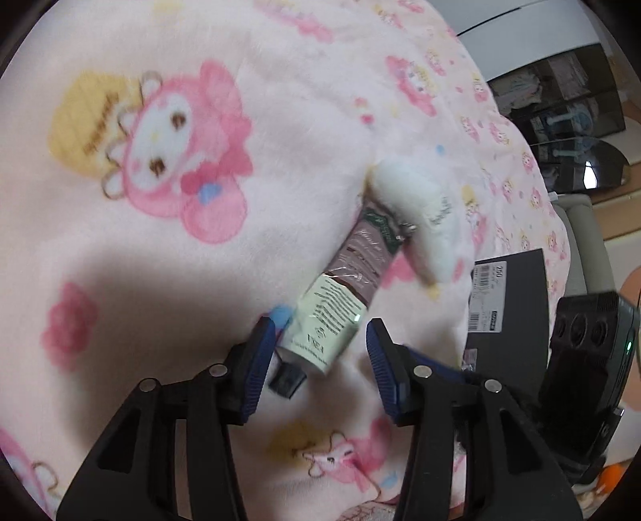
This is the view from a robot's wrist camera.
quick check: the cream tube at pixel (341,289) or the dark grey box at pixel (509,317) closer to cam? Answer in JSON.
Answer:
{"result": "cream tube"}
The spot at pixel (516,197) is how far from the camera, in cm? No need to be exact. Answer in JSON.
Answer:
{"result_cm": 57}
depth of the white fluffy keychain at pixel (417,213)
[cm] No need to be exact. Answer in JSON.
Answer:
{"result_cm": 15}
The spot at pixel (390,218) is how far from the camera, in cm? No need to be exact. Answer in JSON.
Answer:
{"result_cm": 16}
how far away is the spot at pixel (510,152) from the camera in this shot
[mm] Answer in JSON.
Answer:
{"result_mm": 529}
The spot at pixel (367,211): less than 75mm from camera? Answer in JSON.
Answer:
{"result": false}
